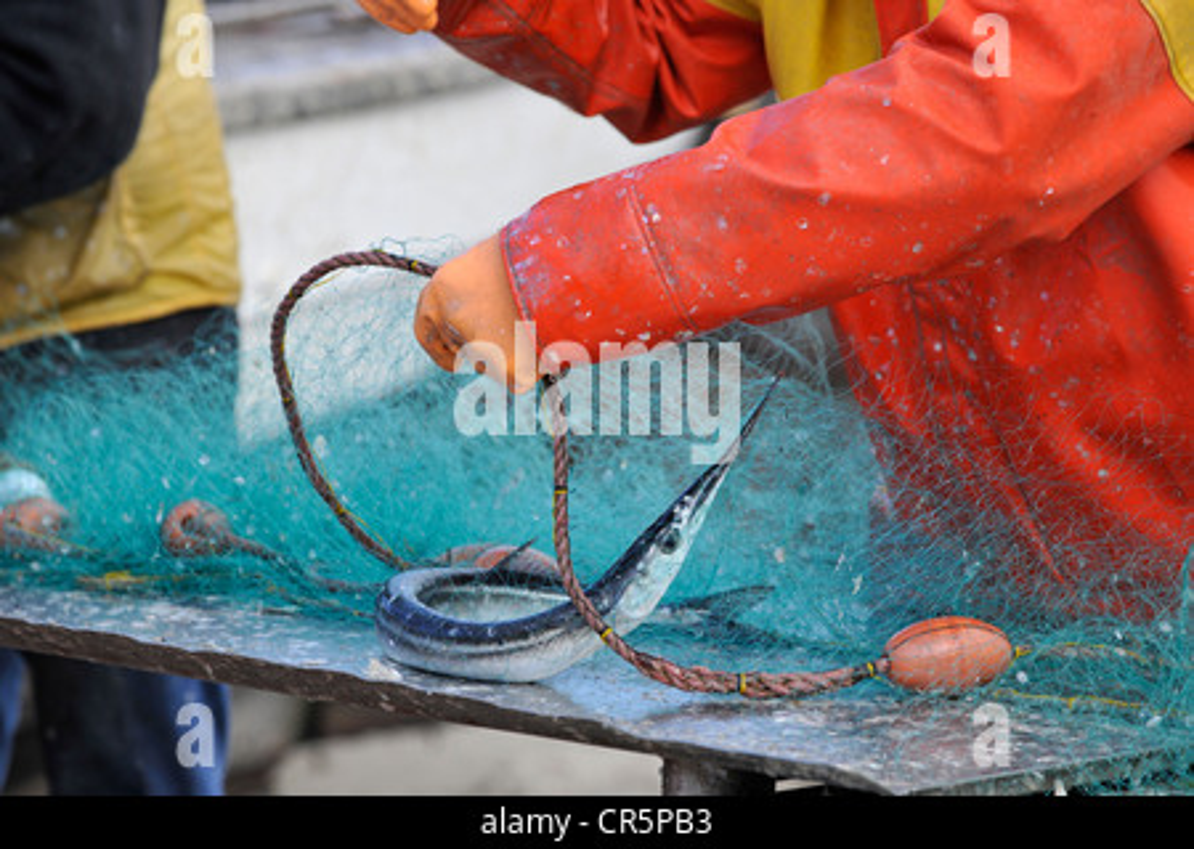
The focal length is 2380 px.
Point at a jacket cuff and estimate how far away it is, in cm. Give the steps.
Position in the image: (590, 274)
Edges: (534, 208), (656, 343)
Apparent span = sqrt((656 - 534)**2 + (343 - 208)**2) = 182 px
True span ~ 14.2 cm
Depth = focal length * true span / apparent span = 2380 * 14.2 / 182 = 185.7 cm
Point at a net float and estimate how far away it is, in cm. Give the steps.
Position in the image: (945, 653)
Edges: (882, 661), (1012, 648)
Apparent span = sqrt((1012 - 882)**2 + (661 - 648)**2) = 131 px
True span ~ 10.4 cm
Depth = focal length * true span / apparent span = 2380 * 10.4 / 131 = 188.9 cm
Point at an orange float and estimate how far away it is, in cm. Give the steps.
Position in the image: (197, 529)
Edges: (163, 529), (232, 534)
Apparent span = sqrt((232 - 163)**2 + (534 - 529)**2) = 69 px
True span ~ 6.7 cm
Depth = focal length * true span / apparent span = 2380 * 6.7 / 69 = 231.1 cm
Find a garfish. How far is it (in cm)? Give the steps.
Position in the image: (539, 600)
Edges: (391, 659), (773, 388)
Apparent span = sqrt((773 - 391)**2 + (659 - 388)**2) = 468 px
True span ~ 37.7 cm
Depth = focal length * true span / apparent span = 2380 * 37.7 / 468 = 191.7 cm
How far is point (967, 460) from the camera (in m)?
2.001
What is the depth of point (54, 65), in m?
2.641
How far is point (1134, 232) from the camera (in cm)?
190.0
